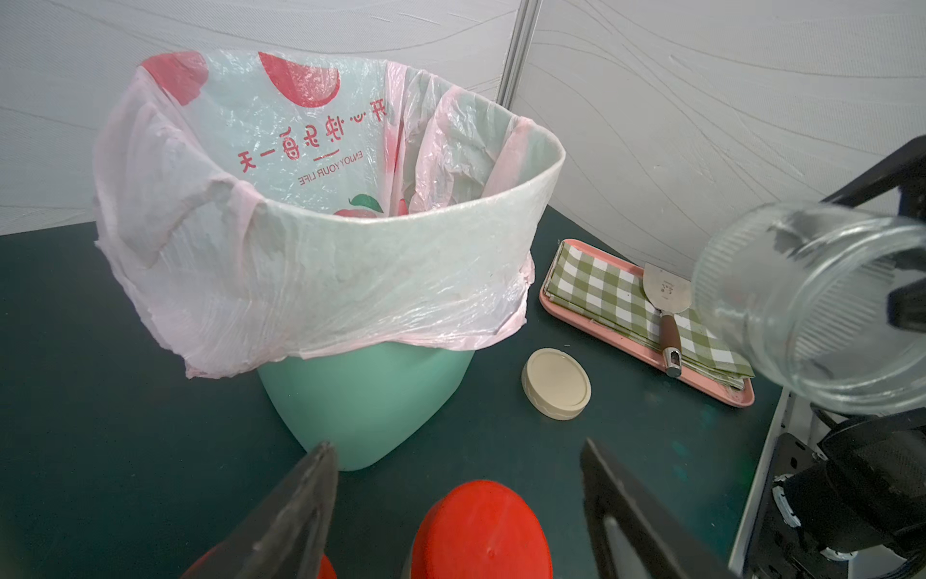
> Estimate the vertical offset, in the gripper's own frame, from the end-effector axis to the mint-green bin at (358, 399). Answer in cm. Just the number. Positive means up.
-6.7
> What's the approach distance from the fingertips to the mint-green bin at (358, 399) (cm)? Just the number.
8.8
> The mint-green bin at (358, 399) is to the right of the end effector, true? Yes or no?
No
